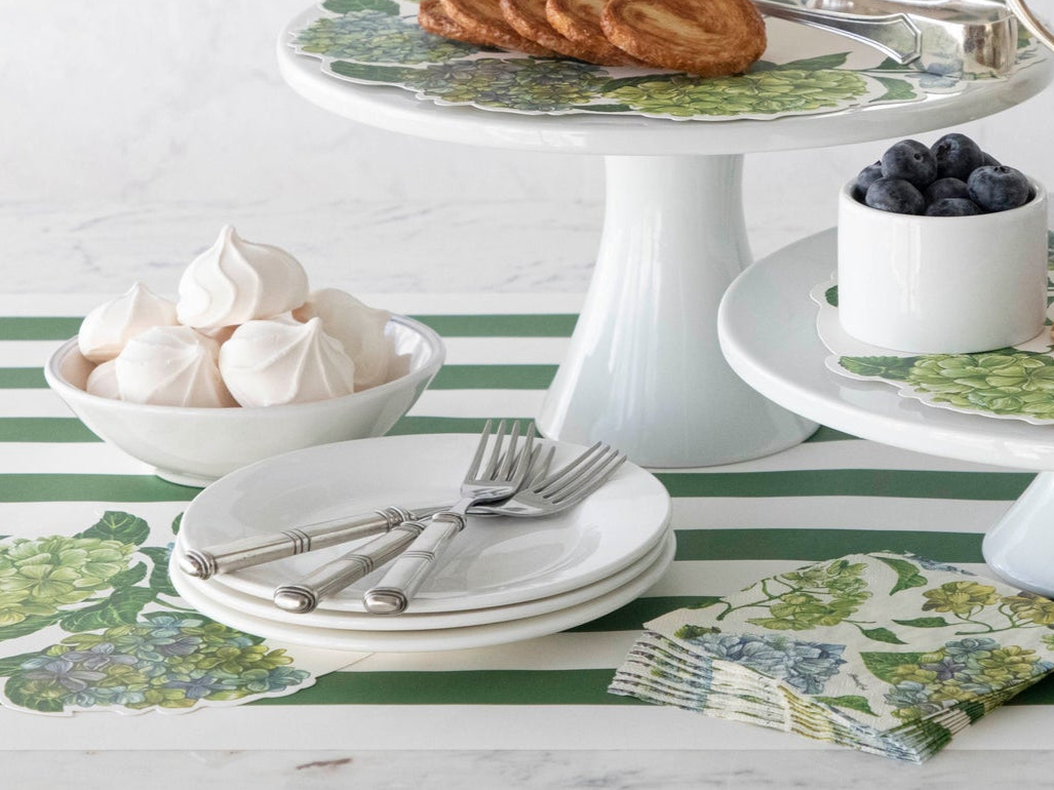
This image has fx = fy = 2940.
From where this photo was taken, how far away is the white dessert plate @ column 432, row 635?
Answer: 98.5 cm
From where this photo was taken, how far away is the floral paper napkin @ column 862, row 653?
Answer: 99.8 cm
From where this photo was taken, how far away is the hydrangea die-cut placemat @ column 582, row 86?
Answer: 111.6 cm
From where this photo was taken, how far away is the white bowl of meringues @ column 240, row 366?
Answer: 112.0 cm
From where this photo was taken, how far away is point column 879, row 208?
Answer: 103.1 cm
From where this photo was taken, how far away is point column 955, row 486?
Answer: 117.1 cm
